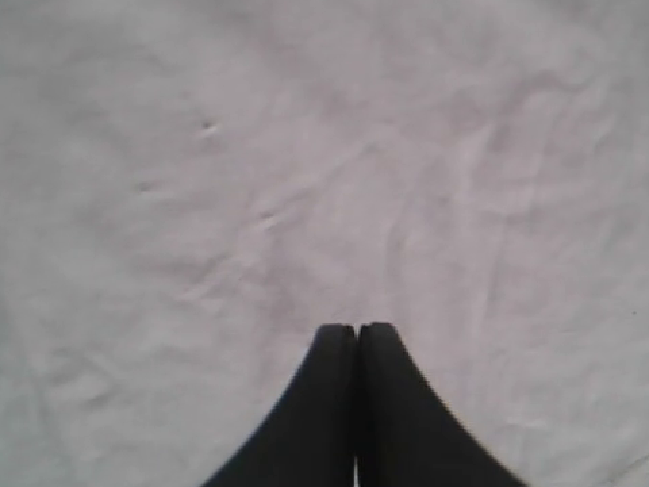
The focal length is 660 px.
Is the spot at (383, 302) out past 130 millimeters from the camera? Yes or no?
Yes
Is the spot at (373, 443) out past 200 millimeters from the camera? Yes or no?
No
Is the spot at (440, 33) out past 100 millimeters from the camera? Yes or no?
Yes
Is the spot at (288, 23) out past 300 millimeters from the camera? Yes or no?
No
Is the spot at (273, 56) out past 500 millimeters from the camera? Yes or no?
No
Is the spot at (269, 321) out past 160 millimeters from the camera? Yes or no?
Yes
